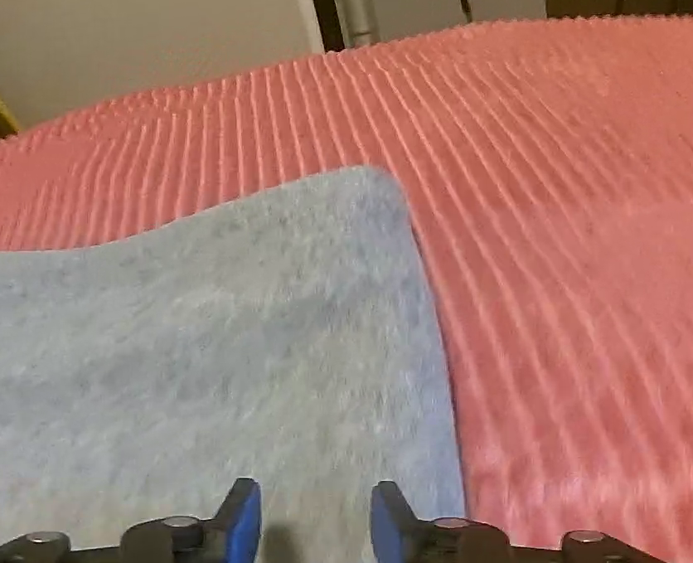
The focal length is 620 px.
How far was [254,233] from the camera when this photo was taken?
272mm

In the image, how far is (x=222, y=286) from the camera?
0.823 ft

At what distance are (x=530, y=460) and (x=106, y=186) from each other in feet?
1.07

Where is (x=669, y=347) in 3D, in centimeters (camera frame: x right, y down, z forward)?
(12.5, 2.2, 21.5)

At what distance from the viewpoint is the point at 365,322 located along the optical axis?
0.22m

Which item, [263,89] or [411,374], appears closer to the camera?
[411,374]

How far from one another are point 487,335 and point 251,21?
5.554 ft

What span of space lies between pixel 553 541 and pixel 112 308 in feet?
0.65

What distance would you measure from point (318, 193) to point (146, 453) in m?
0.14

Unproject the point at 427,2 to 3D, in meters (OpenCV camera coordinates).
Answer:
(0.180, -0.613, 1.251)

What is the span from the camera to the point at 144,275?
0.873 feet

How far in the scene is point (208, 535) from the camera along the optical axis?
3.74 inches

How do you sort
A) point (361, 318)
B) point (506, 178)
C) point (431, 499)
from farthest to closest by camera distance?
point (506, 178) > point (361, 318) > point (431, 499)

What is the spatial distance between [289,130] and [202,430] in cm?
25.7

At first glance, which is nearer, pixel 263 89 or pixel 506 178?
pixel 506 178

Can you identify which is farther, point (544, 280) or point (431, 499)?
point (544, 280)

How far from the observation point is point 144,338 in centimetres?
23.5

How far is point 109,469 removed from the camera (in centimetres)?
18.9

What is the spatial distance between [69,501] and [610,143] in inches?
12.91

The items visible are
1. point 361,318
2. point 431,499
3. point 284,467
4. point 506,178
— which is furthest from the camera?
point 506,178

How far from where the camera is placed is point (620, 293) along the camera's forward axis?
0.24 meters

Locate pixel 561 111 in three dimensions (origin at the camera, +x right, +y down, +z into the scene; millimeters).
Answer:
(137, -110, 370)

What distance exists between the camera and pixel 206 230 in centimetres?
28.1
